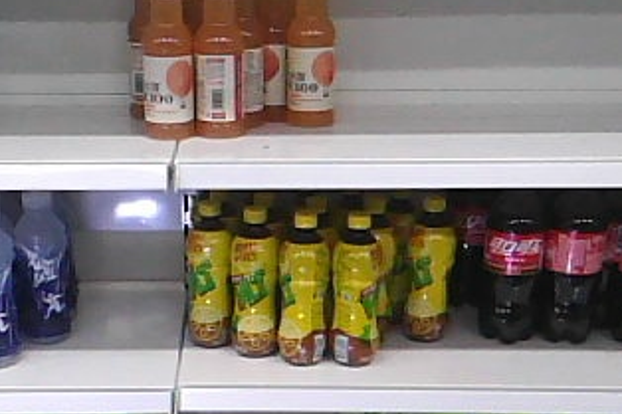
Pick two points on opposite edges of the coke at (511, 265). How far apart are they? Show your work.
Real span ~ 6.4 cm
Endpoints: (485, 264), (540, 267)
Apparent span = sqrt((540 - 485)**2 + (267 - 264)**2) = 55 px
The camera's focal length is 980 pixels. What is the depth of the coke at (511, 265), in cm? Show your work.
Depth = focal length * real span / apparent span = 980 * 6.4 / 55 = 114.0 cm
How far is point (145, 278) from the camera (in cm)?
141.7
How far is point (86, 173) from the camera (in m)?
1.011
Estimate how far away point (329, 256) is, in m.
1.128
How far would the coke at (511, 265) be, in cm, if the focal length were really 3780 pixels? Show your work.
Depth = focal length * real span / apparent span = 3780 * 6.4 / 55 = 439.9 cm
